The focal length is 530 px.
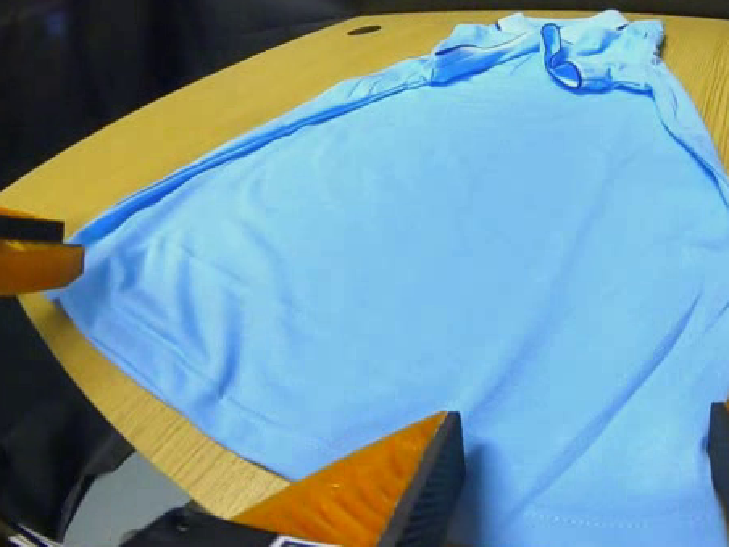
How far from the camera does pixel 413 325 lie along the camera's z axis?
21.2cm

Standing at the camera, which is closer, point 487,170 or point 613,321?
point 613,321

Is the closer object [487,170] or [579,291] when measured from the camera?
[579,291]

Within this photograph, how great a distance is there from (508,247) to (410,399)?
0.10 metres

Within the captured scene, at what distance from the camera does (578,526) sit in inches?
4.97

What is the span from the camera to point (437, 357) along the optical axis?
0.641 feet

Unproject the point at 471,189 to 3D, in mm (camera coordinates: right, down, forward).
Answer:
(59, -53, 279)

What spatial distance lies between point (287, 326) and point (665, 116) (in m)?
0.27

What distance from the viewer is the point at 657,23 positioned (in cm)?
42.3

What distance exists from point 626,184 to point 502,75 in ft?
0.73

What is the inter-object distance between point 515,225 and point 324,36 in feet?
2.25

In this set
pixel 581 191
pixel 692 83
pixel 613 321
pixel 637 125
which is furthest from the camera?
pixel 692 83

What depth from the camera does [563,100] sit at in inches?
13.63

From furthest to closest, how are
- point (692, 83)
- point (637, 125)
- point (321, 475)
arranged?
point (692, 83) → point (637, 125) → point (321, 475)

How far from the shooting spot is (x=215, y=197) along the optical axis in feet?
1.14

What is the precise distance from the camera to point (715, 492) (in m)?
0.11

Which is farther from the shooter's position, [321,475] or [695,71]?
[695,71]

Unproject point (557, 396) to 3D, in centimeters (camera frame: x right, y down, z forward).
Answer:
(6.2, 4.9, 16.4)

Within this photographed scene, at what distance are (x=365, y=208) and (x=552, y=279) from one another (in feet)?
0.40

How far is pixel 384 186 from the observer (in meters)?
0.31

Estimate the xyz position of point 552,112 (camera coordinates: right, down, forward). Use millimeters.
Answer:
(130, -132, 335)

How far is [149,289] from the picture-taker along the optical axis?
290mm

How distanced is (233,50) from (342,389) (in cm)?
108.5
